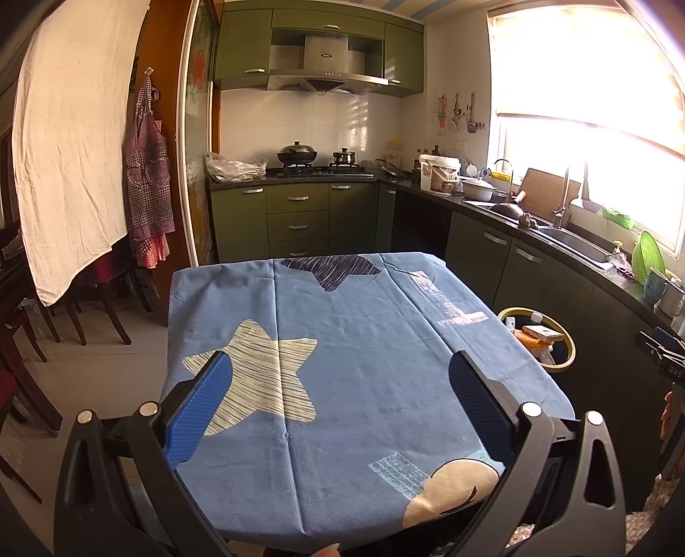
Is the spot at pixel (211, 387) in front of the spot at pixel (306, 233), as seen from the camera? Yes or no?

Yes.

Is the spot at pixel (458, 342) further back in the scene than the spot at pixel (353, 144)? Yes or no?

No.

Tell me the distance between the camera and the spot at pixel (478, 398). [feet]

0.3 feet.

